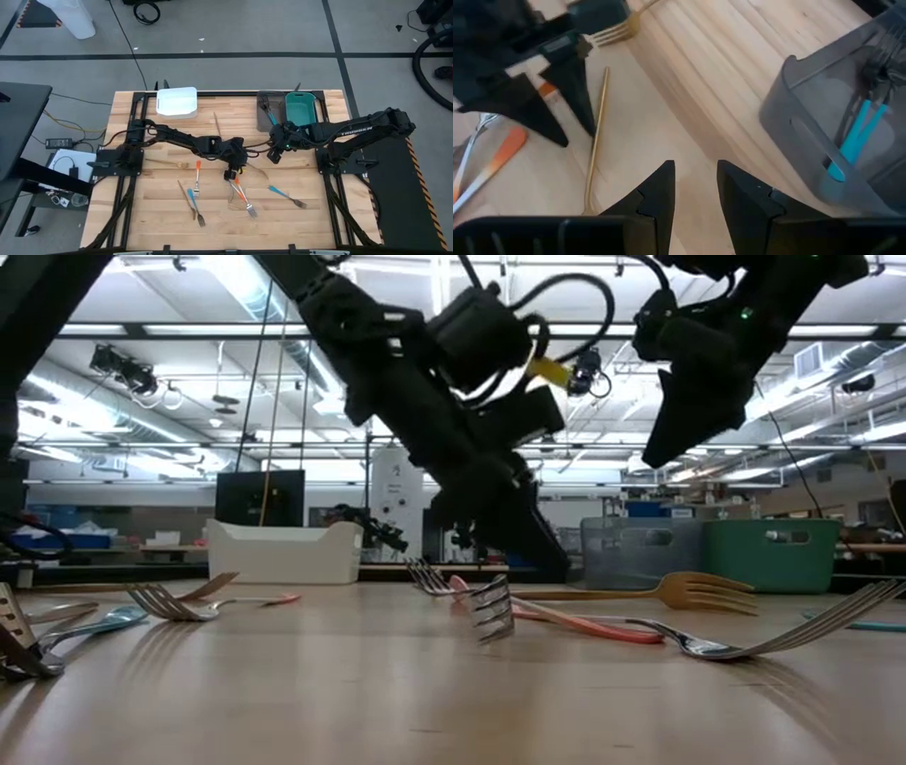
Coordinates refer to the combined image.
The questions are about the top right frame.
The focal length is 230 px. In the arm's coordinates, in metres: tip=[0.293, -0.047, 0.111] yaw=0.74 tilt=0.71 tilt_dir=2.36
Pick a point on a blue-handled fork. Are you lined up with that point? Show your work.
Blue-handled fork: pixel (856, 134)
Spot straight below the gripper: (694, 190)
Error right in the image ≈ 0.159 m
Error up in the image ≈ 0.051 m
Image right, in the arm's axes = (cos(yaw), sin(yaw)) = (cos(0.74), sin(0.74)) = (0.738, 0.674)
Image up, in the arm's axes = (-sin(yaw), cos(yaw)) = (-0.674, 0.738)
Move = error right × image right + error up × image up = 0.159 × (0.738, 0.674) + 0.051 × (-0.674, 0.738) = (0.083, 0.145) m
Goal = tip + move = (0.293, -0.047) + (0.083, 0.145) = (0.376, 0.098) m
Distance to move = √(0.083² + 0.145²) = 0.167 m
Lined up (within 0.02 m)? 0.167 ≥ 0.02, so no
